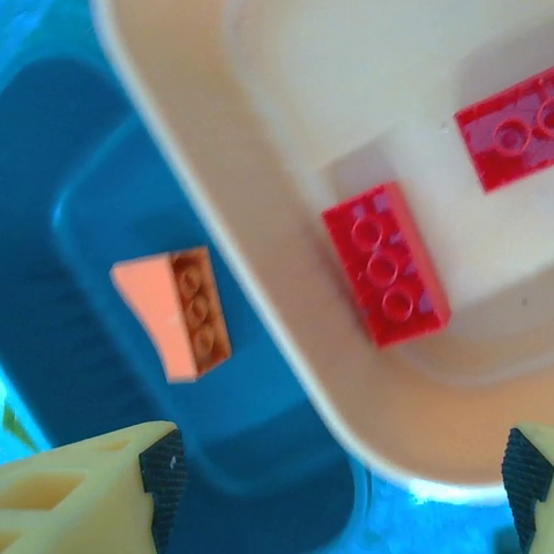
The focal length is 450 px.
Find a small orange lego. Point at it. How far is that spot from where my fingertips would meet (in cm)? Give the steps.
Where the fingertips would meet: at (343, 442), depth ≈ 9.3 cm
Small orange lego: at (169, 289), depth ≈ 22.0 cm
Forward = object depth - fingertip depth = 22.0 - 9.3 = 12.7 cm
Right of the fingertips ≈ -8.5 cm
Down from the fingertips ≈ -2.7 cm
Distance = √(forward² + right² + down²) = √(12.7² + (-8.5)² + (-2.7)²) = 15.5 cm
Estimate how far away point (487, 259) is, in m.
0.193
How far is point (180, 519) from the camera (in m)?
0.253
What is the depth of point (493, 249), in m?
0.192
